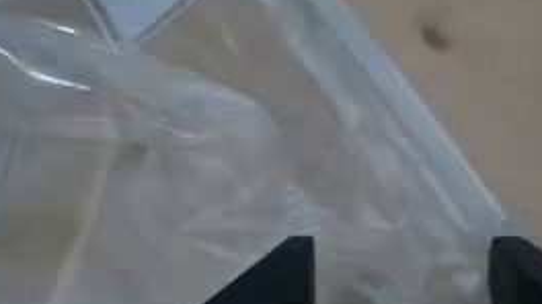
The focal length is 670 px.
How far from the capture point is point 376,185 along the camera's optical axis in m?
0.120

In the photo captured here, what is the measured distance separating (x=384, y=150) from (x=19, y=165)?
8.4 cm

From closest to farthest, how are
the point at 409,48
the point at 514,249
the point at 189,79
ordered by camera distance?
the point at 514,249 → the point at 409,48 → the point at 189,79

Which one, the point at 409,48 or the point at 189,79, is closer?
the point at 409,48

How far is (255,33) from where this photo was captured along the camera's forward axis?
143mm

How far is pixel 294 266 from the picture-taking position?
0.093m

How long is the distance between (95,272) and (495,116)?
8.4cm

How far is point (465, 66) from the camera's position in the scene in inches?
4.68

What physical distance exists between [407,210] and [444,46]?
0.032 m

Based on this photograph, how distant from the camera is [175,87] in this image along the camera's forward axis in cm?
14.6

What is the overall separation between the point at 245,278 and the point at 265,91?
0.056 m

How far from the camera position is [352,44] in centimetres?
13.1

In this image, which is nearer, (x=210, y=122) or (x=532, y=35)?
(x=532, y=35)

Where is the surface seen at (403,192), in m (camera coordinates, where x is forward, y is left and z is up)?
(0.117, -0.024, -0.007)

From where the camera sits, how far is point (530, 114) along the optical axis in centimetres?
11.0

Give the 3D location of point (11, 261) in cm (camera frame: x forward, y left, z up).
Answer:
(14.7, 5.4, -2.3)

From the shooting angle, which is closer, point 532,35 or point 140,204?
point 532,35

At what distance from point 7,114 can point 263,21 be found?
6.5 centimetres

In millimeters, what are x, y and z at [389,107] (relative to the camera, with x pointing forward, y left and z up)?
(123, -22, 8)

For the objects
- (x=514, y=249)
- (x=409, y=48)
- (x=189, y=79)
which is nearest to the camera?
(x=514, y=249)

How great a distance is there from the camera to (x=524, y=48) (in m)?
0.115

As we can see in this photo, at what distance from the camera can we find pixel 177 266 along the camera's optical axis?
0.430 feet

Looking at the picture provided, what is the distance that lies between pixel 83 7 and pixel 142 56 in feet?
0.083
